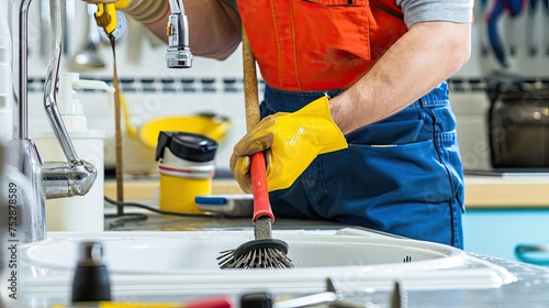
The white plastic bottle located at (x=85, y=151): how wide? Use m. 0.1 m
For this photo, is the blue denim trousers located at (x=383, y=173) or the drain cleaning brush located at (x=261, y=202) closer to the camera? The drain cleaning brush
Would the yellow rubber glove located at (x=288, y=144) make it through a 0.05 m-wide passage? No
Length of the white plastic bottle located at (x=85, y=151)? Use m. 0.3 m
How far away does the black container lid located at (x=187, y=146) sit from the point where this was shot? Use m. 2.6 m
